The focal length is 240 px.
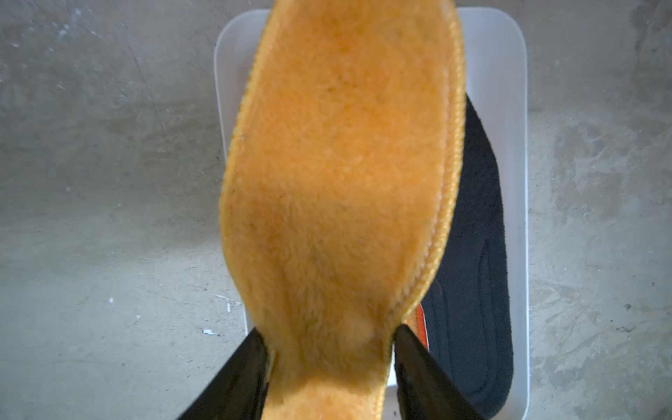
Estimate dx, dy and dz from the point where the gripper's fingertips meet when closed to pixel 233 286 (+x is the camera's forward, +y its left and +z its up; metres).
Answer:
(0.080, 0.075, -0.006)

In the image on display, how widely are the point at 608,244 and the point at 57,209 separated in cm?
44.2

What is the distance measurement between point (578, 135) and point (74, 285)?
40.7 cm

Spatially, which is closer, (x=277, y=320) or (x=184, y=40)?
(x=277, y=320)

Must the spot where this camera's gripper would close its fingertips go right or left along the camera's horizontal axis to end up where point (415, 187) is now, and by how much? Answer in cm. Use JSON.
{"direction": "right", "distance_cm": 2.7}

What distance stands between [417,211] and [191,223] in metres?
0.16

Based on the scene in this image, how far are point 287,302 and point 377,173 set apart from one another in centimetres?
5.4

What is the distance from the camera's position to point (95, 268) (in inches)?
6.43

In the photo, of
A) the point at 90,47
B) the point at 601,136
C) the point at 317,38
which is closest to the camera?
the point at 317,38

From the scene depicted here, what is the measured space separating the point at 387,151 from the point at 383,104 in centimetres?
1.4

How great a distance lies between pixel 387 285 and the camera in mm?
85

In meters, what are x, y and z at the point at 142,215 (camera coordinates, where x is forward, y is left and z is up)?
(0.164, 0.134, -0.006)

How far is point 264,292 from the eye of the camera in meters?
0.08

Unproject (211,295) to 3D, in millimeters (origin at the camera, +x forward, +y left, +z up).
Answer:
(174, 90, -62)

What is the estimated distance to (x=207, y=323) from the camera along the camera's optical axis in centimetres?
17.5

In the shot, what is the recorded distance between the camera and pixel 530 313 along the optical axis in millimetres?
210

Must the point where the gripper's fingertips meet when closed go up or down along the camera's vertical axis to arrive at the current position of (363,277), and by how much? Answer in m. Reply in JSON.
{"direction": "up", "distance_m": 0.026}

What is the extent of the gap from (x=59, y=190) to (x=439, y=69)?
233 mm

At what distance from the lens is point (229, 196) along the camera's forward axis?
7.9 cm

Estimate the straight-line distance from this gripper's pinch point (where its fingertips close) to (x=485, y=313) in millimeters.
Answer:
134

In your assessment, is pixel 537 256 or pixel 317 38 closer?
pixel 317 38

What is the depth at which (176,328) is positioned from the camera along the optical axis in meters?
0.17

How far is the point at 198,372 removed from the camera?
0.18 meters

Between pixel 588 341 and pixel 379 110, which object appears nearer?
pixel 379 110

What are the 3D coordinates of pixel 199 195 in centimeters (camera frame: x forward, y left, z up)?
(16.8, 9.6, 0.7)

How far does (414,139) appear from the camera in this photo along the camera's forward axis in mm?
74

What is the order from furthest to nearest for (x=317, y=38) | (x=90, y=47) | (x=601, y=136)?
(x=601, y=136), (x=90, y=47), (x=317, y=38)
